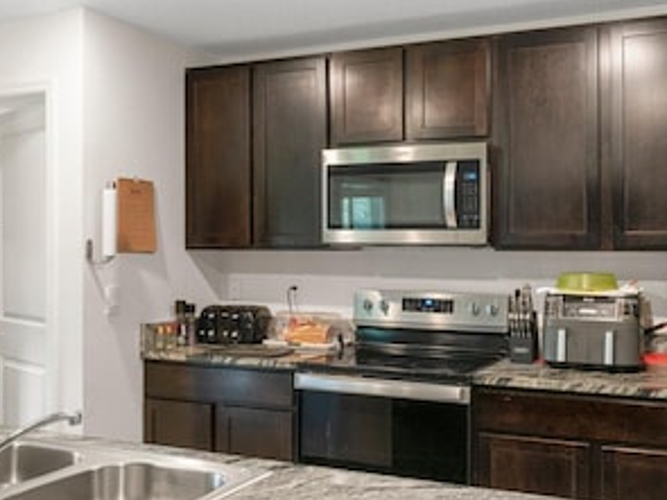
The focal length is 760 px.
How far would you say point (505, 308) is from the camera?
3.31 metres

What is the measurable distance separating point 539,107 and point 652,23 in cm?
52

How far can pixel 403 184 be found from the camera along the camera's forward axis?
10.8 feet

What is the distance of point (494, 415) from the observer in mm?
2775

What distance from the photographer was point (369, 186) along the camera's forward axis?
3.38 m

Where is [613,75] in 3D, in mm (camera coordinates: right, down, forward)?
(1105, -682, 2931)

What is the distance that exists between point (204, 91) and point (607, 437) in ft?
8.28

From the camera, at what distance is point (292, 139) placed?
3.64 m

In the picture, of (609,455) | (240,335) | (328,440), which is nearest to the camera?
(609,455)

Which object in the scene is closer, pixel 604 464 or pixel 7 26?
pixel 604 464

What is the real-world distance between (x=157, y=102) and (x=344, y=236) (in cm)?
116

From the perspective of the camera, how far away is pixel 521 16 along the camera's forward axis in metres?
3.32

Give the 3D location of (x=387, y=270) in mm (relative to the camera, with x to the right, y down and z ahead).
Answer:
(274, 103, 3712)

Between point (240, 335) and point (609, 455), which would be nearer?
point (609, 455)

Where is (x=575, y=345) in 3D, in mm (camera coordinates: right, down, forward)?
(937, 368, 2847)

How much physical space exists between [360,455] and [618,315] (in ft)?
3.80

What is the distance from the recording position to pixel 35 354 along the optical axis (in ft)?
11.7

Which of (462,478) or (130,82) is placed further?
(130,82)

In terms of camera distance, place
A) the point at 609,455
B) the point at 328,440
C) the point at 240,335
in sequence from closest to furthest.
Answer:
the point at 609,455
the point at 328,440
the point at 240,335

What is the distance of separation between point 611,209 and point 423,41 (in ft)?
3.63

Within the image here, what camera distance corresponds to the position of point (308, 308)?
12.9 feet

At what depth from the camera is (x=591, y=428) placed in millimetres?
2609

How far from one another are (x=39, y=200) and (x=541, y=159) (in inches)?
89.1
